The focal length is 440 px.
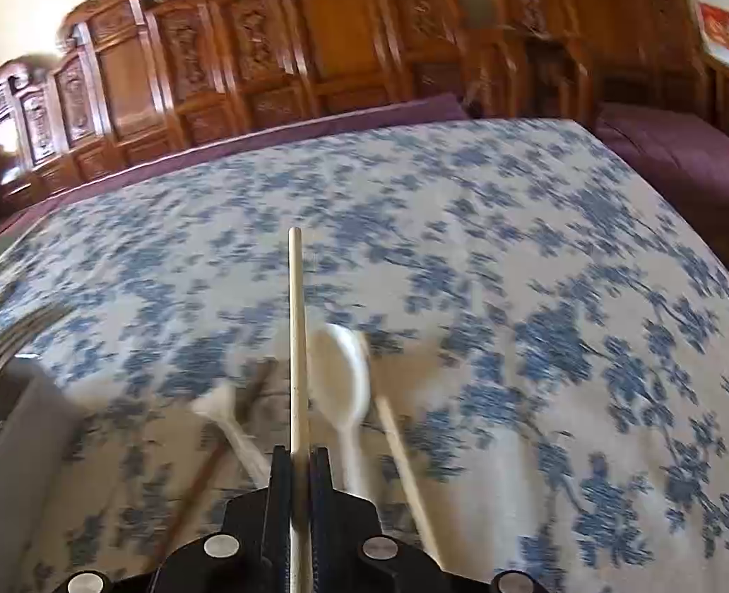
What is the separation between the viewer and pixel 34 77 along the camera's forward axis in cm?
117.2

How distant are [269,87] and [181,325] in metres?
1.09

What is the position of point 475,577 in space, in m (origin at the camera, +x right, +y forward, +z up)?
(0.051, 0.150, -0.113)

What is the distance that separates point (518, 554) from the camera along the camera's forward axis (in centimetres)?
15.4

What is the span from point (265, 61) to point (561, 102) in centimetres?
83.6

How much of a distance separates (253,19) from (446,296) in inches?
47.70

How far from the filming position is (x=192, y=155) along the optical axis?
1172 mm

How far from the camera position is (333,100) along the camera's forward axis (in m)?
1.19

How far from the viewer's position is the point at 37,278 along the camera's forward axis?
468 mm

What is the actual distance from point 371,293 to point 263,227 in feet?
0.55

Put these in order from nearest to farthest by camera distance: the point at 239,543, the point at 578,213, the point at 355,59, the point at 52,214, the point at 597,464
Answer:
the point at 239,543, the point at 597,464, the point at 578,213, the point at 52,214, the point at 355,59

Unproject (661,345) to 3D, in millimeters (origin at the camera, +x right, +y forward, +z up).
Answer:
(193, 231, -23)

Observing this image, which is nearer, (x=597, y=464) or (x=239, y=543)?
(x=239, y=543)

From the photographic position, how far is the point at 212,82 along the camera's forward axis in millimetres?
1182

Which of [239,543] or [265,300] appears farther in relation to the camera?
[265,300]

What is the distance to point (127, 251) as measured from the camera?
450 mm

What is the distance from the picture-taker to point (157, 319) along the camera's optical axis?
0.33 meters

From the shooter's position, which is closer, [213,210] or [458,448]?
[458,448]

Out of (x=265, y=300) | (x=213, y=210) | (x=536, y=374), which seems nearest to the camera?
(x=536, y=374)

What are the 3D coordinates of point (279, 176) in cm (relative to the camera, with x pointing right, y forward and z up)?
(-10.4, 53.5, 15.5)

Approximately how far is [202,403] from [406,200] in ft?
0.90

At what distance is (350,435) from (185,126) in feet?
4.36

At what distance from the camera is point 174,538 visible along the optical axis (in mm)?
177
